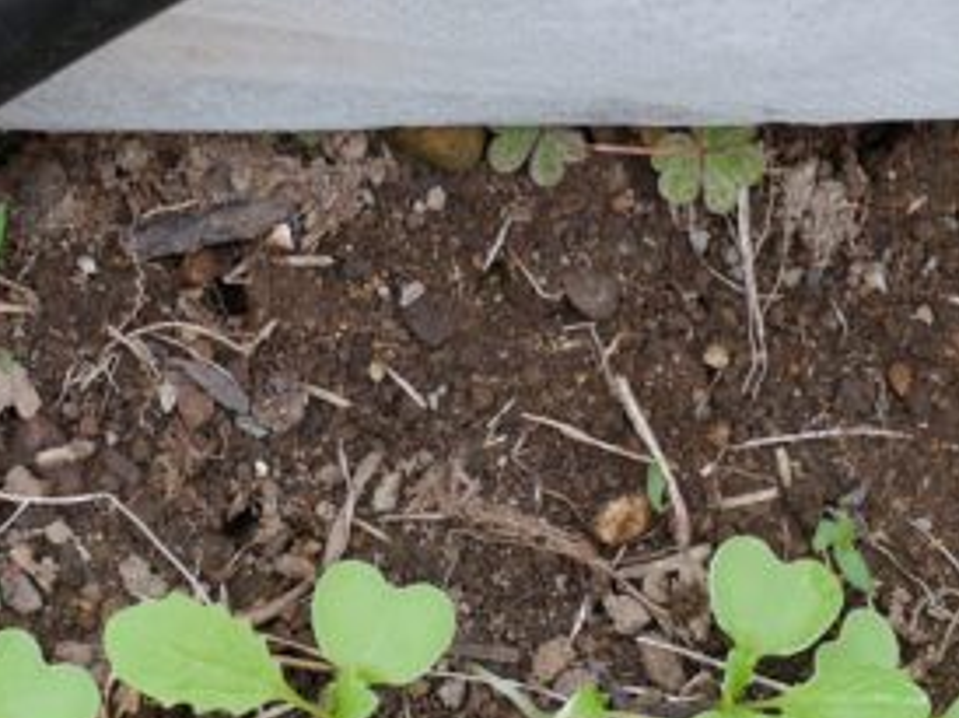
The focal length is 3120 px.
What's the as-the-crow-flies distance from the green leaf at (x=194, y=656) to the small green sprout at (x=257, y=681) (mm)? 10 mm
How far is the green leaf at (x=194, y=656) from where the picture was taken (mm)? 450 mm
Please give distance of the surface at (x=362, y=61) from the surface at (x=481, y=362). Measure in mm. 50 mm
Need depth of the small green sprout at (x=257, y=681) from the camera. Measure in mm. 452 mm
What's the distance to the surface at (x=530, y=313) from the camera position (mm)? 482 mm
